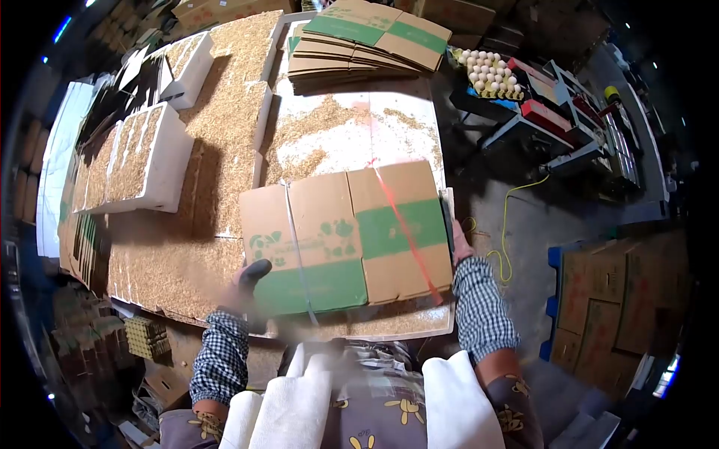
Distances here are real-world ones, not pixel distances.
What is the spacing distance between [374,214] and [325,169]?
23.4cm

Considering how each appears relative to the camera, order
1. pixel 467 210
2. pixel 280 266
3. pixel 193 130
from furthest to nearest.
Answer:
pixel 467 210, pixel 193 130, pixel 280 266

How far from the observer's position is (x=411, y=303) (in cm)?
58.3

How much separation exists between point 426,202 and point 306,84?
50.7 centimetres

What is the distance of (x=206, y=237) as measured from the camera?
0.512m

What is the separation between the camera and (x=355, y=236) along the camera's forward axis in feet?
1.463

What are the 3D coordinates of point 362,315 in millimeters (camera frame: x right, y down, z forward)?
(20, 238, 571)

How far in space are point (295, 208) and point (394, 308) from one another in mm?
364

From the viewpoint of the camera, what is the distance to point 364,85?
62.4 cm

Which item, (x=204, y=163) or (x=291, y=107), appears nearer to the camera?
(x=204, y=163)

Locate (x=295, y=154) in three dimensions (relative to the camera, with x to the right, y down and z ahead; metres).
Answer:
(-0.166, -0.199, 0.614)

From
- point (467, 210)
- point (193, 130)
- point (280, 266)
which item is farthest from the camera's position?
point (467, 210)

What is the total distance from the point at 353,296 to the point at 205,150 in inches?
22.36

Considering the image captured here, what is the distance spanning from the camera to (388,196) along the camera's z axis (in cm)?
45.5

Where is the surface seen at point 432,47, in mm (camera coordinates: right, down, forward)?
(229, -524, 499)

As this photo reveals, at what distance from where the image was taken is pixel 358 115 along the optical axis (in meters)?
0.629

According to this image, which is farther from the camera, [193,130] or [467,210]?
[467,210]

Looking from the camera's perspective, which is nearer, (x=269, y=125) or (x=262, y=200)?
(x=262, y=200)

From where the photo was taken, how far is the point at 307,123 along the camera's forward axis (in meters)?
0.622

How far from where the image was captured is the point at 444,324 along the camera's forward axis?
1.878 ft

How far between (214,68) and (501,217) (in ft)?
5.673

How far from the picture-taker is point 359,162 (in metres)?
0.616

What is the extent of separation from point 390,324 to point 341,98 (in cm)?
67.9
